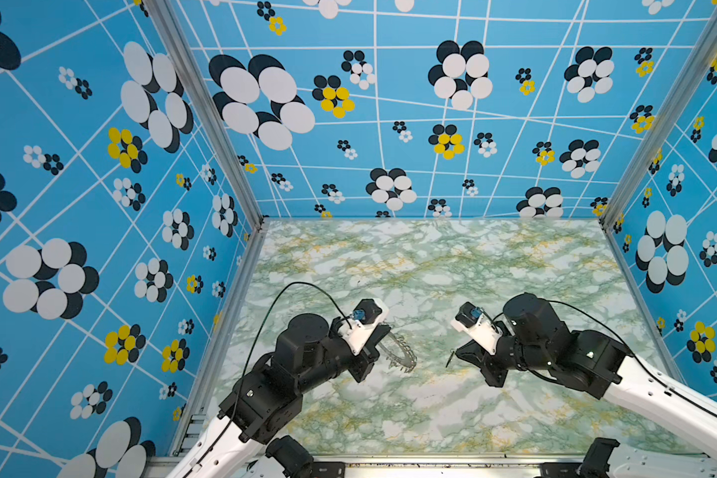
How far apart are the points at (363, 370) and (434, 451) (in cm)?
33.4
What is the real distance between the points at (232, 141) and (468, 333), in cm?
85.4
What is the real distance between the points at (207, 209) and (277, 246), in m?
0.23
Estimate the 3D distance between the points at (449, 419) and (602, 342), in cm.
43.9
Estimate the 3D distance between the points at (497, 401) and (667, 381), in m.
0.44
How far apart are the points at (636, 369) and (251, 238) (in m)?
1.14
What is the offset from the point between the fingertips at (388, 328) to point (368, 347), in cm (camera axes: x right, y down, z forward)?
-2.8, 1.3, -8.7
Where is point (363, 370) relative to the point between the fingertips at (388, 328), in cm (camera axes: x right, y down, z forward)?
-3.5, 5.0, -9.2
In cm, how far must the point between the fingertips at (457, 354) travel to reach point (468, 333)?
11.1
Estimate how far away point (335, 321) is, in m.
0.62
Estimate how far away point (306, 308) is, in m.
1.01
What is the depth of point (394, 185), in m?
1.17
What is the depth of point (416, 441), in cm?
80.5
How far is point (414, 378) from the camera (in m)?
0.89
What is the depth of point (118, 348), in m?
0.69
